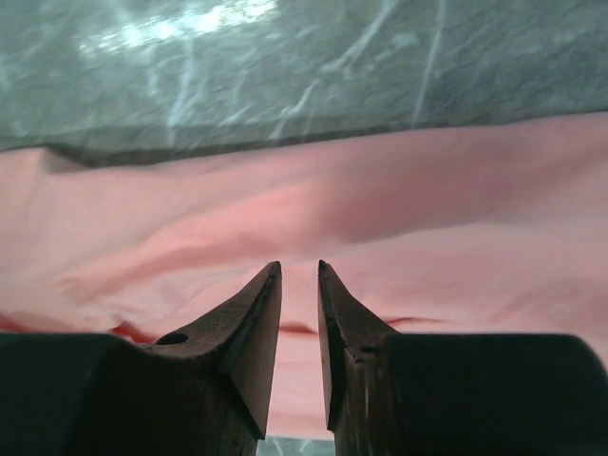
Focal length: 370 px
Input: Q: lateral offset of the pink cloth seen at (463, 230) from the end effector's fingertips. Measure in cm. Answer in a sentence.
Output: The TCP must translate sideways to align with the pink cloth seen at (463, 230), by 7.9 cm to the right.
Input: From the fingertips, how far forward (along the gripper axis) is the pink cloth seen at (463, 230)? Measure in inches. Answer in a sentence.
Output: The pink cloth seen at (463, 230) lies ahead of the gripper tips, along the gripper axis, by 1.3 in.
